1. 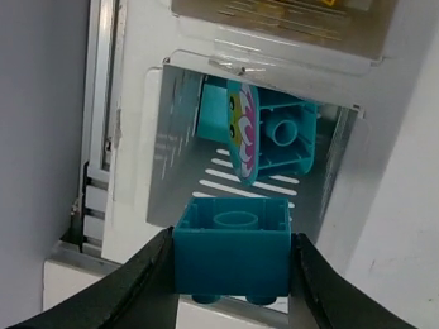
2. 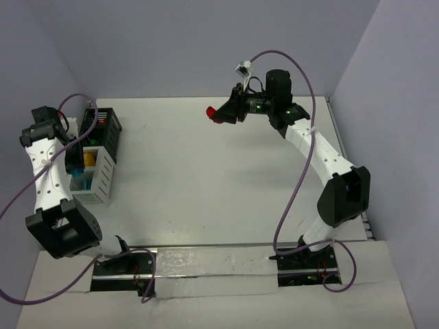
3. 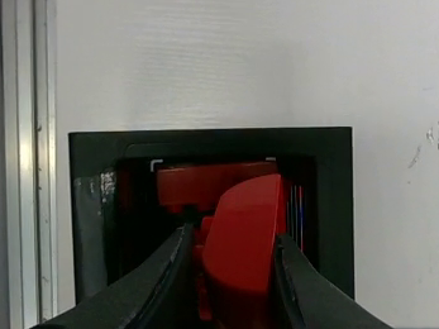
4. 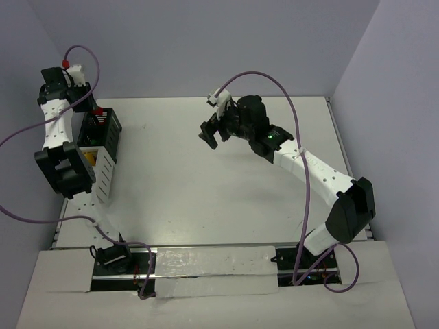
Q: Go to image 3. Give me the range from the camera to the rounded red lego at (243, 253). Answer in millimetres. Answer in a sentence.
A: The range from the camera to the rounded red lego at (243, 253) is 130 mm.
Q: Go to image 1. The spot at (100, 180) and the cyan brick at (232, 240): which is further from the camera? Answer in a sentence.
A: Checking the spot at (100, 180) against the cyan brick at (232, 240), the farther from the camera turns out to be the spot at (100, 180).
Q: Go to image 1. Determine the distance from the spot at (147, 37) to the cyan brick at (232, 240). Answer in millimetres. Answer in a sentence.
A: The real-world distance between the spot at (147, 37) and the cyan brick at (232, 240) is approximately 90 mm.
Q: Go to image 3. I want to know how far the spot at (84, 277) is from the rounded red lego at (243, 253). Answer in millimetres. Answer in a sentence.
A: The Euclidean distance from the spot at (84, 277) to the rounded red lego at (243, 253) measures 81 mm.
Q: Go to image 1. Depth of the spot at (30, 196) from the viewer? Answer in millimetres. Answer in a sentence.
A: The spot at (30, 196) lies at roughly 363 mm from the camera.
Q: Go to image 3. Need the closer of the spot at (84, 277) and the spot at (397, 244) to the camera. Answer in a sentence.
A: Between the spot at (84, 277) and the spot at (397, 244), the lens is nearest to the spot at (84, 277).
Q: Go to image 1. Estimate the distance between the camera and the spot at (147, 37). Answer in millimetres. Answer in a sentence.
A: By my estimate, the spot at (147, 37) is 183 mm from the camera.
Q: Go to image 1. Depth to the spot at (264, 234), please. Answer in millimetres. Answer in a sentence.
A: The distance between the lens and the spot at (264, 234) is 129 mm.
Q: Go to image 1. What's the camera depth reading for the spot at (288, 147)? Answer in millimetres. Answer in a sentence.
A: Looking through the camera, the spot at (288, 147) is about 239 mm away.
